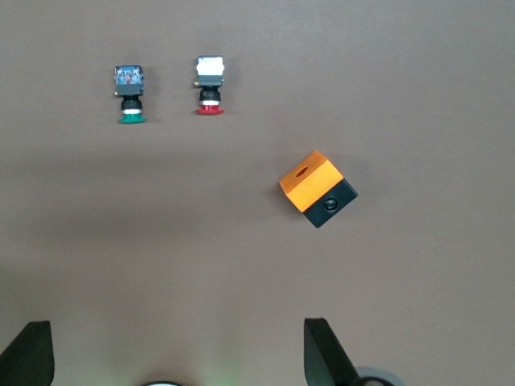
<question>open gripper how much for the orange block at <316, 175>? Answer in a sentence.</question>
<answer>To grasp the orange block at <316, 175>, the gripper must open about 7.1cm.</answer>
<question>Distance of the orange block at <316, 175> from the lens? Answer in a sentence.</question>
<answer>From where the picture was taken, the orange block at <316, 175> is about 55.7cm away.</answer>
